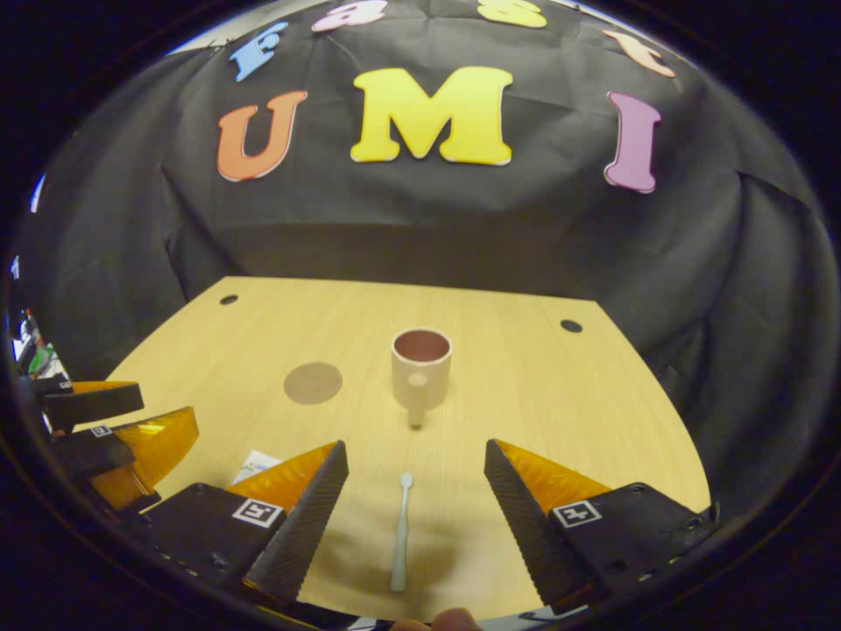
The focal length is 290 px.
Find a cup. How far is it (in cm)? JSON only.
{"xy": [421, 344], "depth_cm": 40.0}
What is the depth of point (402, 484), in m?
0.283
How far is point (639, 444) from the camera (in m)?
0.306
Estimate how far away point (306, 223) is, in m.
0.611
